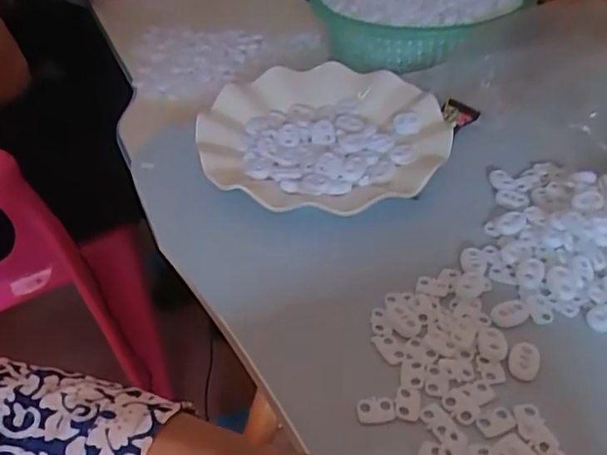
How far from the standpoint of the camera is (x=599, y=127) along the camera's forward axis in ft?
1.534

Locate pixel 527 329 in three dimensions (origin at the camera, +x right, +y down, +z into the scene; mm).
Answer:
(125, 57, 342)

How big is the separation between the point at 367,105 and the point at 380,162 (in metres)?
0.075

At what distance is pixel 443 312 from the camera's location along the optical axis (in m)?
0.348

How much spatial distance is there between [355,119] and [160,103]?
0.312 m

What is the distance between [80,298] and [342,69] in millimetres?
556

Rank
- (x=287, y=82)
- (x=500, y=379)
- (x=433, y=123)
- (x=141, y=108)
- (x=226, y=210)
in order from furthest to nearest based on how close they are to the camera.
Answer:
(x=141, y=108)
(x=287, y=82)
(x=433, y=123)
(x=226, y=210)
(x=500, y=379)

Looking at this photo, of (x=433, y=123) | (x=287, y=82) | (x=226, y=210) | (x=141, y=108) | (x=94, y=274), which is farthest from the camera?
(x=94, y=274)

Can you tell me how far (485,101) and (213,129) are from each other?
0.727ft

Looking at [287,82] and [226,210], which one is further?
[287,82]

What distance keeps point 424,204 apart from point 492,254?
0.221 ft

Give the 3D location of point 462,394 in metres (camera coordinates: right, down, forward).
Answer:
(0.080, 0.084, 0.308)

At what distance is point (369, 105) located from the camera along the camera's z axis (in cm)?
48.8

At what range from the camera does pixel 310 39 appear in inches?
31.70

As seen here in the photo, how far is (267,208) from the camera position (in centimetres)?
39.4

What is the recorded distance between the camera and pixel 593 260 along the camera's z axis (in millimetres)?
367

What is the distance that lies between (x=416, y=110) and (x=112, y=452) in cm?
33.0

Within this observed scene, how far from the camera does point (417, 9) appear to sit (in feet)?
2.018

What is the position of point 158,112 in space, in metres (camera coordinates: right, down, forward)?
(-0.165, -0.131, 0.701)

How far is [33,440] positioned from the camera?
255 millimetres

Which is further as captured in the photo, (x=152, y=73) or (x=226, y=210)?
(x=152, y=73)

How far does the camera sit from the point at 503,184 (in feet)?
1.412

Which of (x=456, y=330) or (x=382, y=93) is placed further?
(x=382, y=93)
